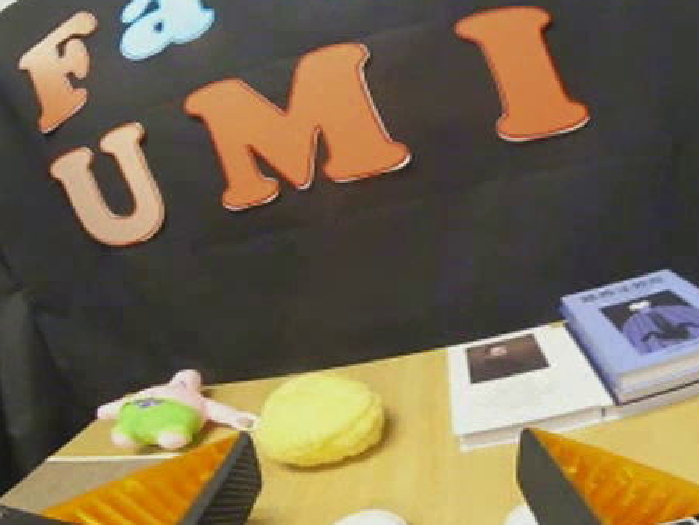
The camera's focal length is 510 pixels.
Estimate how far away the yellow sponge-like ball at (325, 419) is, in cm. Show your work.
Real span: about 14.2 cm
Edge pixels: (259, 419), (383, 419)
Span in the image = 383 - 259 = 124 px
Distance from the camera = focal length * real span / span in the image = 510 * 14.2 / 124 = 58.4 cm
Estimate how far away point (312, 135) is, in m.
0.886
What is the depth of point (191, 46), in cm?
86.1
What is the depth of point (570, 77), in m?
0.804
